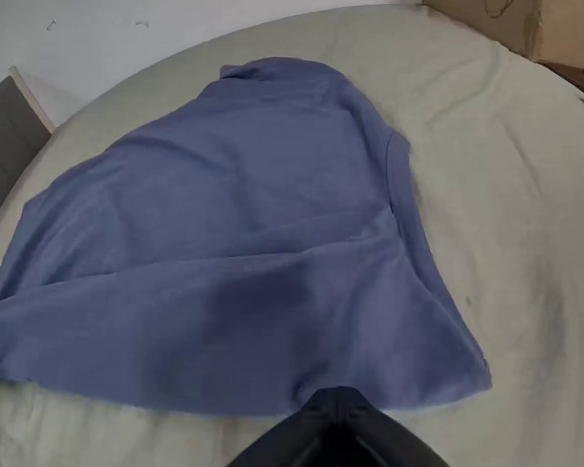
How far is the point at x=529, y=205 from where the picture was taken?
0.170 meters
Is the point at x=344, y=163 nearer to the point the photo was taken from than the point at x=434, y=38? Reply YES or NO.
YES
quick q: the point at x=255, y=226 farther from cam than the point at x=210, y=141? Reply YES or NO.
NO
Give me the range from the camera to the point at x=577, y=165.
0.182 meters
